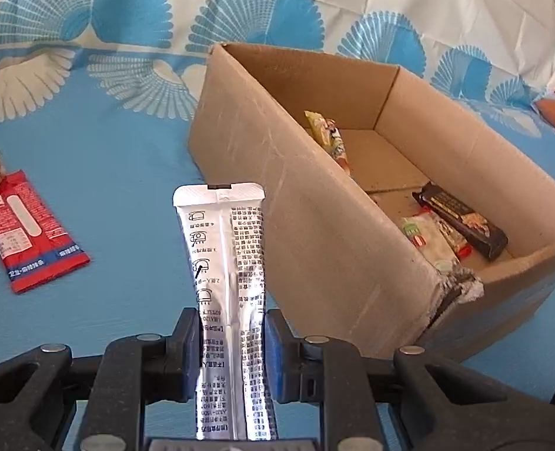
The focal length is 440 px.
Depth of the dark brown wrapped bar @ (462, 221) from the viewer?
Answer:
About 442 mm.
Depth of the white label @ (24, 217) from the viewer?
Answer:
About 320 mm.
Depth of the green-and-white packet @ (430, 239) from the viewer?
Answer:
About 385 mm.
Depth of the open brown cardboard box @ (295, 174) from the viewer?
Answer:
About 314 mm.
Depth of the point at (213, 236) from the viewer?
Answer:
About 145 mm.
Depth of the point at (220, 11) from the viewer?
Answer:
About 627 mm.
